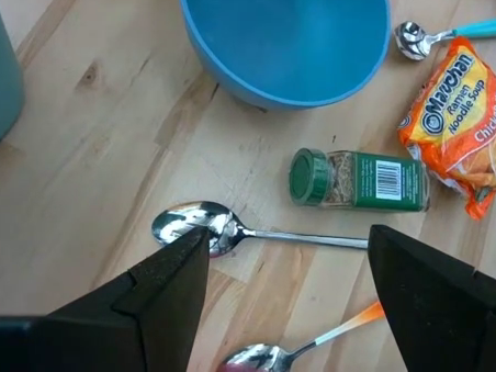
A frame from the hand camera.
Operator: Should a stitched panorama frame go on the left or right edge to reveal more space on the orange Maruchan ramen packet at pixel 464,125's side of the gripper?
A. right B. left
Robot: A
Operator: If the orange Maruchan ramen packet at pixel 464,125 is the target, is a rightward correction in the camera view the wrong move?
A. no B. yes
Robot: A
